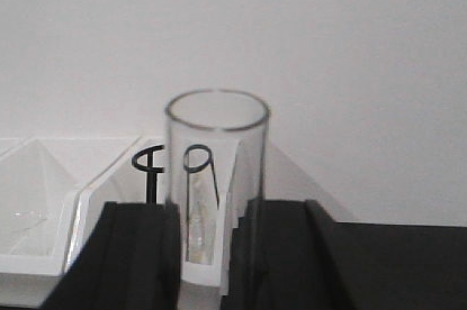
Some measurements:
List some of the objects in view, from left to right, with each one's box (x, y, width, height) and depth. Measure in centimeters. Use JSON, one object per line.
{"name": "white plastic bin", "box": [66, 137, 102, 133], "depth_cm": 62.8}
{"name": "black metal ring stand", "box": [132, 145, 33, 59], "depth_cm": 55.4}

